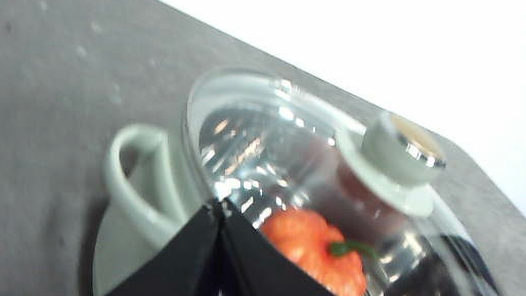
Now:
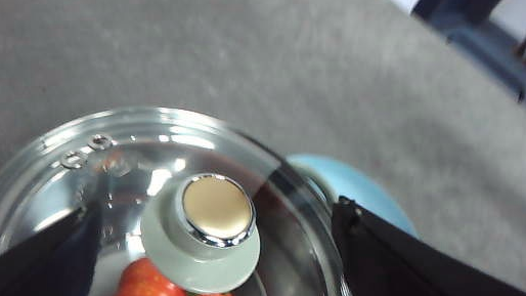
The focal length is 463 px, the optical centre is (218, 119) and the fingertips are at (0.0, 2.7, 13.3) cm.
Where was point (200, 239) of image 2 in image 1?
[402, 145]
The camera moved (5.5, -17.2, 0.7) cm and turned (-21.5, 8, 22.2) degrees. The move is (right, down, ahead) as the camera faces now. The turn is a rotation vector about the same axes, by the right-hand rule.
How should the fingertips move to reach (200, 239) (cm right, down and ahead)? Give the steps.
Match in image 1: (402, 145)
Lens distortion: small
With the camera's turn undone = (402, 145) rotated by (21.5, -8, -22.2) degrees = (304, -90)
Disparity in y = -90 - 239 = -329 px
Pixels from centre = -90 - 119 = -209 px
Depth = (focal length * move down - pixels from centre * move ahead) / disparity = (463 * (-17.2) - (-209) * 0.7) / (-329) = (-7963.6 - (-146.3)) / (-329) = -7817.3 / (-329) = 23.8 cm
Right of the camera = (x - centre x) * depth / focal length = (200 - 218) * 23.8 / 463 = -0.9 cm
Down from the camera = (y - centre y) * depth / focal length = (239 - 119) * 23.8 / 463 = 6.2 cm
Offset = (right, down, depth) - fingertips = (-0.9, 6.2, 23.8) - (0.0, 2.7, 13.3) = (-0.9, 3.5, 10.5) cm
Between the fingers? no
